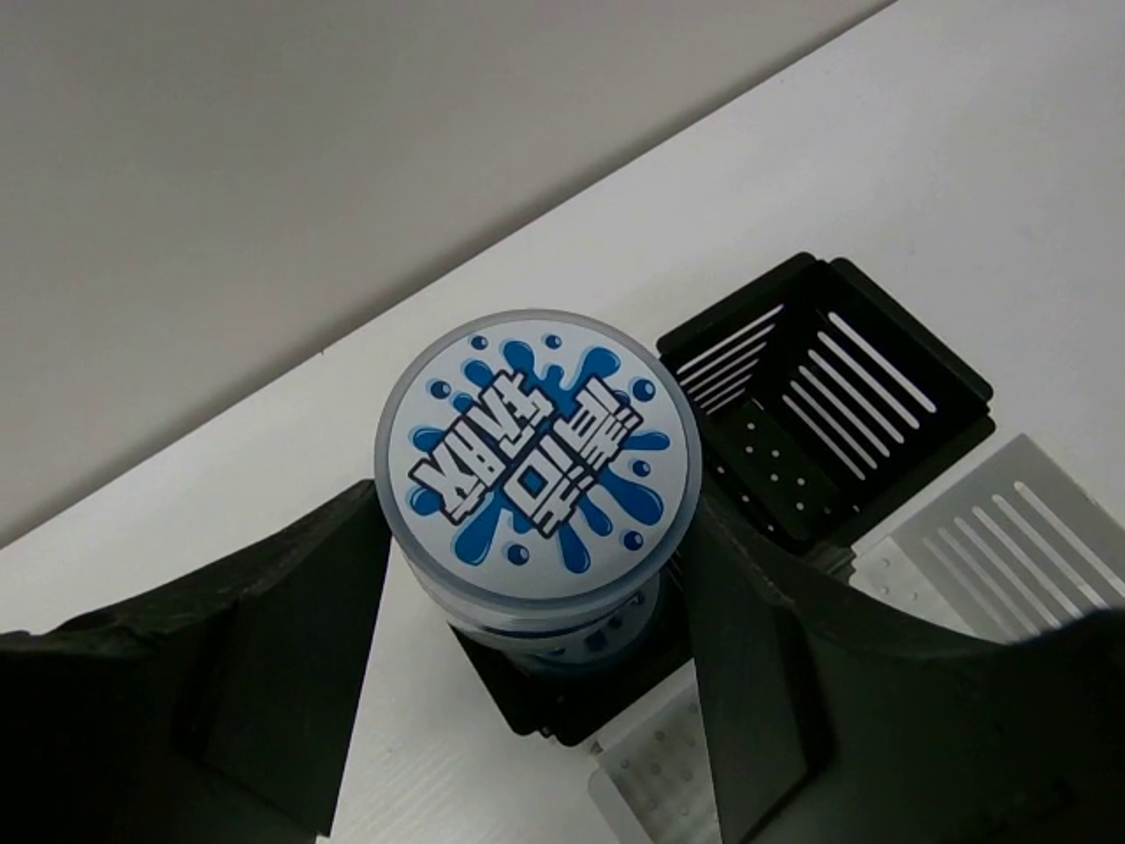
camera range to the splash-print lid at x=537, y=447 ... 13.3 centimetres
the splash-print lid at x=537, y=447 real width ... 6.2 centimetres
